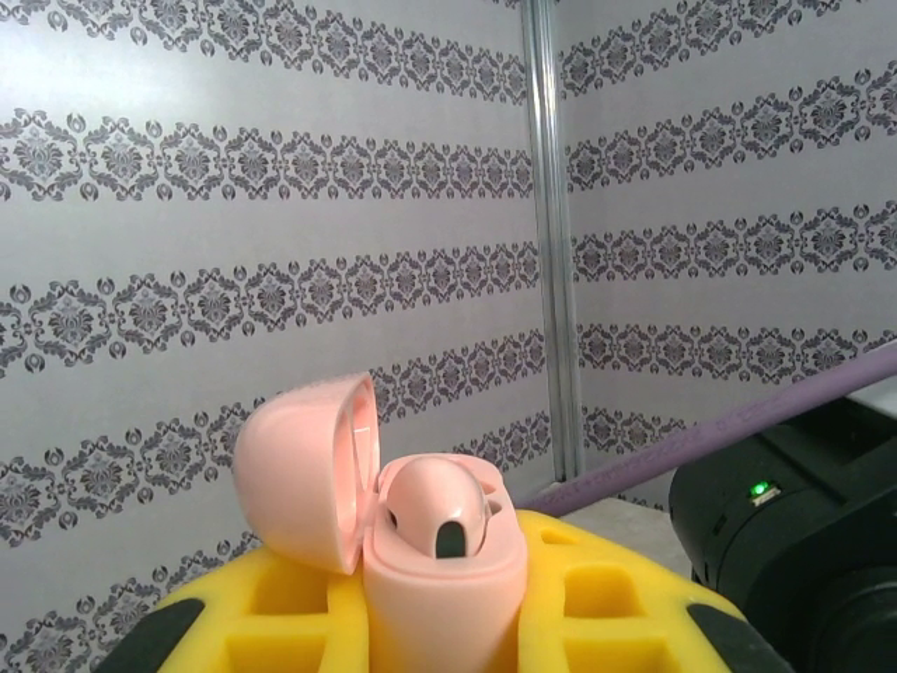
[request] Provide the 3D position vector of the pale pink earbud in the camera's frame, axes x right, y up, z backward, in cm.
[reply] 0.0, -2.0, -6.6
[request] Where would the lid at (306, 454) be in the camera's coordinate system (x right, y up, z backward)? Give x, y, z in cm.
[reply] -1.6, -1.3, -6.5
